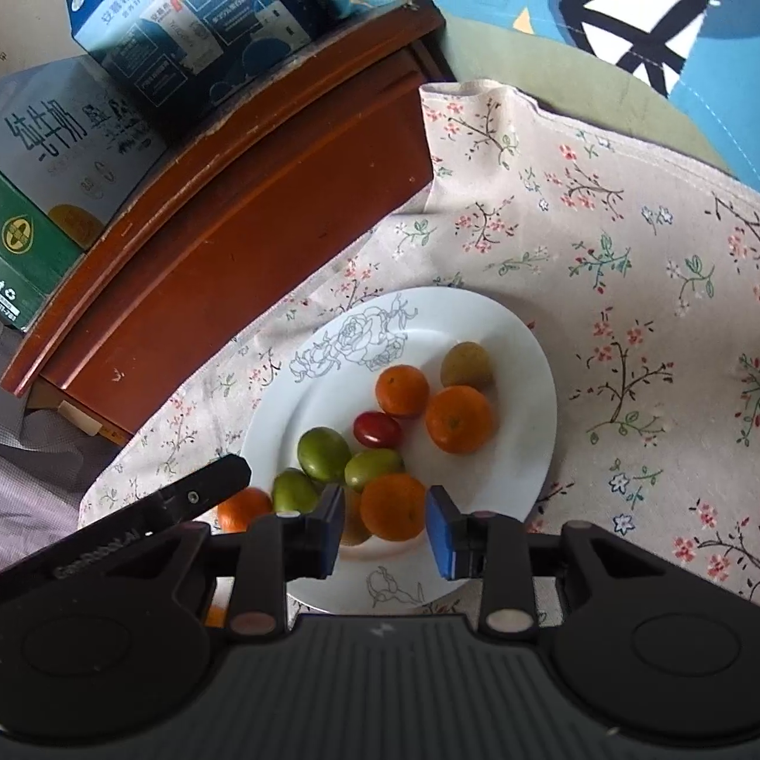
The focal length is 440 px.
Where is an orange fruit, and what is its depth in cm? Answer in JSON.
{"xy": [391, 500], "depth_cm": 19.0}
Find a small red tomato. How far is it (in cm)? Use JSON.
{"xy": [375, 428], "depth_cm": 23.1}
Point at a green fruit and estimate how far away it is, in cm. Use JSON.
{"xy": [323, 452], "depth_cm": 23.4}
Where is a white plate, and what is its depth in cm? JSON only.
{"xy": [326, 386], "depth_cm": 29.2}
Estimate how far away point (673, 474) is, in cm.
15.4
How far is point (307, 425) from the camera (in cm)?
28.3
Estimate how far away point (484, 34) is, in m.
0.194
